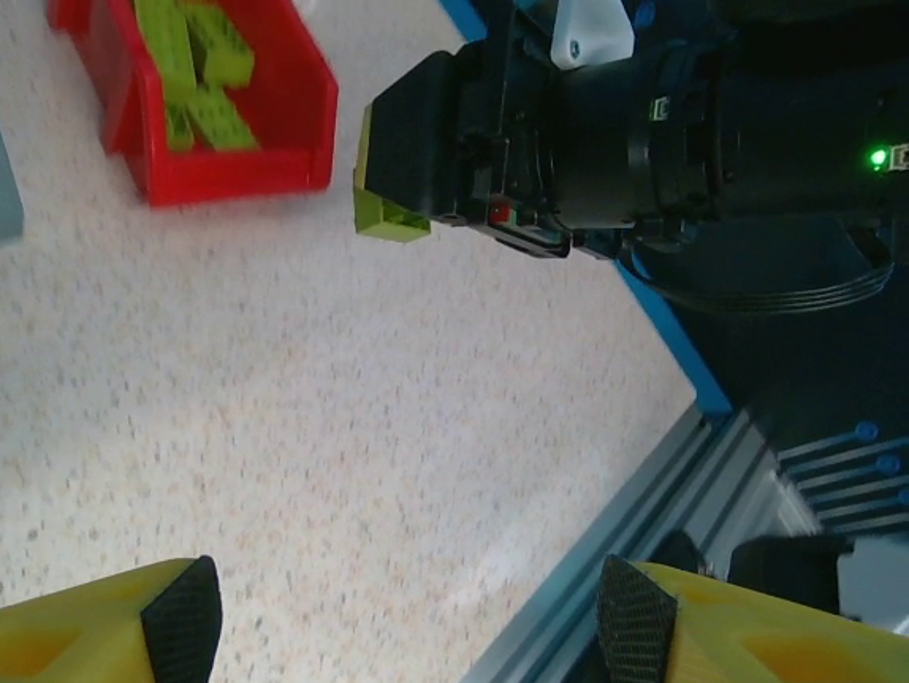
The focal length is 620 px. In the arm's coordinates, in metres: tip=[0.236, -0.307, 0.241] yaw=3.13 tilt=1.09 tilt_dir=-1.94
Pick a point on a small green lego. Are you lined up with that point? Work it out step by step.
Small green lego: pixel (224, 59)
Spot straight below the gripper: (112, 661)
Error right in the image: about -0.019 m, ignoring height (the point only appears right of the landing spot because of the viewpoint)
Error up in the image: about 0.339 m
Image right, in the arm's axes = (cos(yaw), sin(yaw)) = (cos(3.13), sin(3.13)) = (-1.000, 0.012)
Image up, in the arm's axes = (-sin(yaw), cos(yaw)) = (-0.012, -1.000)
Move = error right * image right + error up * image up = -0.019 * (-1.000, 0.012) + 0.339 * (-0.012, -1.000) = (0.015, -0.339) m
Goal = tip + move = (0.236, -0.307) + (0.015, -0.339) = (0.251, -0.646) m
Length of the move = sqrt(0.015^2 + (-0.339)^2) = 0.339 m
Lined up (within 0.02 m)? 0.339 >= 0.02, so no
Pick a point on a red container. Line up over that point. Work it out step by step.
Red container: pixel (287, 105)
Spot straight below the gripper: (112, 661)
Error right in the image: about 0.025 m
Error up in the image: about 0.324 m
Image right, in the arm's axes = (cos(yaw), sin(yaw)) = (cos(3.13), sin(3.13)) = (-1.000, 0.012)
Image up, in the arm's axes = (-sin(yaw), cos(yaw)) = (-0.012, -1.000)
Move = error right * image right + error up * image up = 0.025 * (-1.000, 0.012) + 0.324 * (-0.012, -1.000) = (-0.029, -0.324) m
Goal = tip + move = (0.236, -0.307) + (-0.029, -0.324) = (0.207, -0.631) m
Length of the move = sqrt((-0.029)^2 + (-0.324)^2) = 0.325 m
Lined up already (within 0.02 m)? 0.325 >= 0.02, so no
